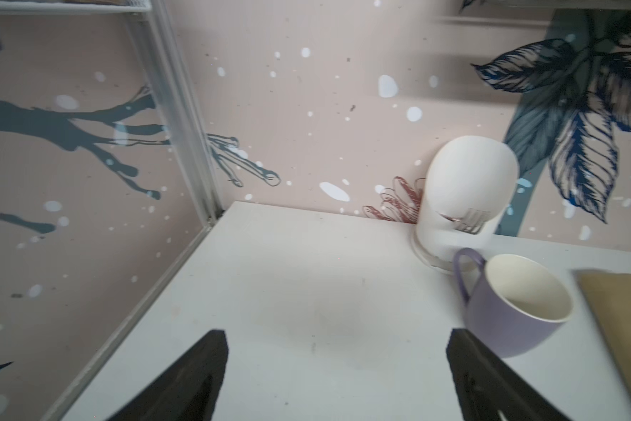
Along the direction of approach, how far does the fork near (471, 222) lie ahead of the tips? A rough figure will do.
18cm.
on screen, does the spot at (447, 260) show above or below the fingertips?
Above.
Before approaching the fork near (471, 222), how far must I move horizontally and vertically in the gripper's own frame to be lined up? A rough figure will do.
16cm to the right, then 6cm down.
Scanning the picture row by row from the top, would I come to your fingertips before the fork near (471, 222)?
No.
